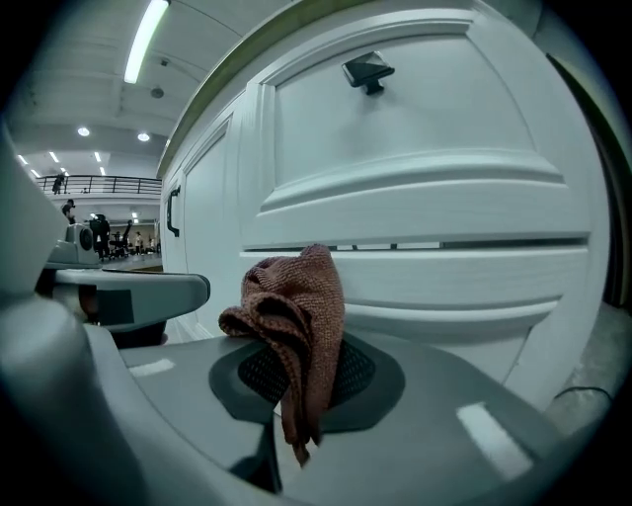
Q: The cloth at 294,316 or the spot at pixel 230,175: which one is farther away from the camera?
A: The spot at pixel 230,175.
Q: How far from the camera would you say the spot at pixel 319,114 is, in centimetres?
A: 9.4 centimetres.
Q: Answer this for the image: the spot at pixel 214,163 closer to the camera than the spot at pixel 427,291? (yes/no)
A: No.
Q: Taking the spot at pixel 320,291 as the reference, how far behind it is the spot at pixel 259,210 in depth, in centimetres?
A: 4.7 centimetres.
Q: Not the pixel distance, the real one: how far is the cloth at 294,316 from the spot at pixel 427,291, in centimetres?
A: 7.3 centimetres.
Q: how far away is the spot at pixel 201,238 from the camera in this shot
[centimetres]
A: 21.2 centimetres.
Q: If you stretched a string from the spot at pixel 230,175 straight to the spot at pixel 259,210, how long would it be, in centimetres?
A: 7.7 centimetres.
